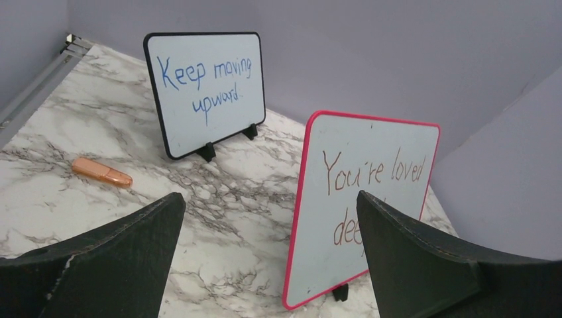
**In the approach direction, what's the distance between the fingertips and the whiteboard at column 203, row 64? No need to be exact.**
16 inches

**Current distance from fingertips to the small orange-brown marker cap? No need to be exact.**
16 inches

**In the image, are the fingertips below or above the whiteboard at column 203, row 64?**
below

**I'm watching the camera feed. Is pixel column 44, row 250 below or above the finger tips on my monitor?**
below

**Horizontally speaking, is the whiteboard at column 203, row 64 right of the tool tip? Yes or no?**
no

